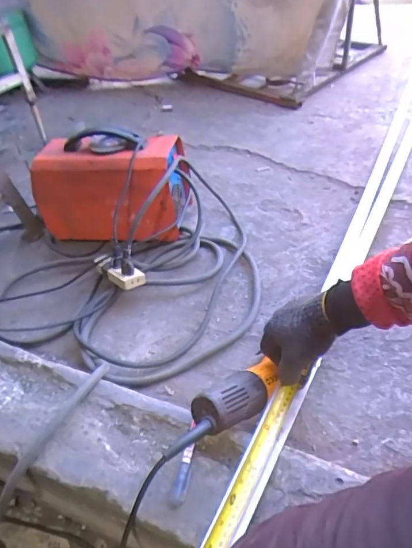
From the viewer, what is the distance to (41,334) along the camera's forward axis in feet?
2.669

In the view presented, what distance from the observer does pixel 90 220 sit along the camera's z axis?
0.959 metres

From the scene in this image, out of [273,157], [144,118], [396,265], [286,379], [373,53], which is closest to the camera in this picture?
[396,265]

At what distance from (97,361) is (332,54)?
1.358m

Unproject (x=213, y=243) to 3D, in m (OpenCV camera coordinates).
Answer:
(0.017, -0.067, 0.953)

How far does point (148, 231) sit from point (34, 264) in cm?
26.9

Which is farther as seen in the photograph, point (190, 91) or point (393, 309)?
point (190, 91)

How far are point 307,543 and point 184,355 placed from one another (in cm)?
43.8

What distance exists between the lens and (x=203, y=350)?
763mm

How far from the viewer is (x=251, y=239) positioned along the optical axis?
96.5 centimetres

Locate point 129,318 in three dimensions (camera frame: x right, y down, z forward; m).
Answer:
(-0.150, 0.087, 0.847)

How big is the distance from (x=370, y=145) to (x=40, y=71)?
4.267ft

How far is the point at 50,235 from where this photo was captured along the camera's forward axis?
3.361 feet

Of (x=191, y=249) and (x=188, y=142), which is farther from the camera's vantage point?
(x=188, y=142)

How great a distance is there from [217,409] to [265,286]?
0.385 meters

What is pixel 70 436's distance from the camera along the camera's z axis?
56.8cm

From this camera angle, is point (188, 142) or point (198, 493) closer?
point (198, 493)

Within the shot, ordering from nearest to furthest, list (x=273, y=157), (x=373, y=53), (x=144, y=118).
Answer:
1. (x=273, y=157)
2. (x=144, y=118)
3. (x=373, y=53)

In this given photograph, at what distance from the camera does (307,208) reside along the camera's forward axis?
1.025 metres

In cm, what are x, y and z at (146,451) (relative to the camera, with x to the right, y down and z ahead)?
(-7.6, 22.7, 55.3)

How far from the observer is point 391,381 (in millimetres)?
685

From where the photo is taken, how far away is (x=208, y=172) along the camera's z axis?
119.2cm

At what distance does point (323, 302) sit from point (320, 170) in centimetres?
71.5
